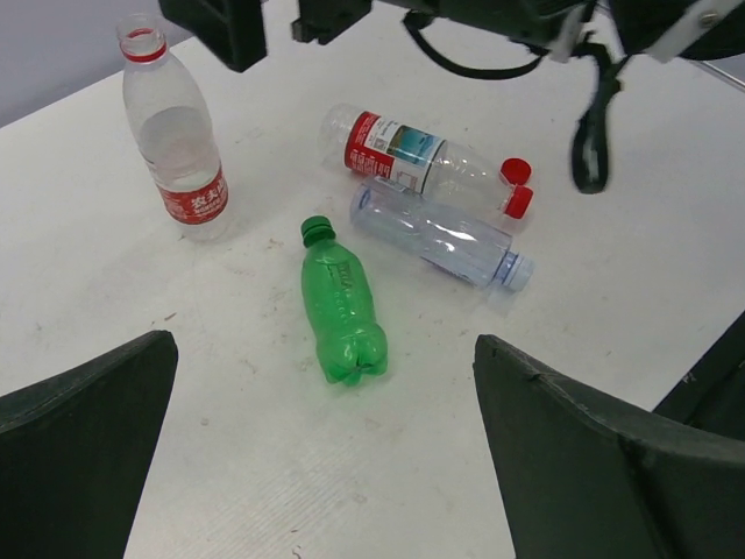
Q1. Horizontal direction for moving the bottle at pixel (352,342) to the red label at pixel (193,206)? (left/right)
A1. left

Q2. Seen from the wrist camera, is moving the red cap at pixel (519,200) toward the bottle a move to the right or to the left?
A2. left

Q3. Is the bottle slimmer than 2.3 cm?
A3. No

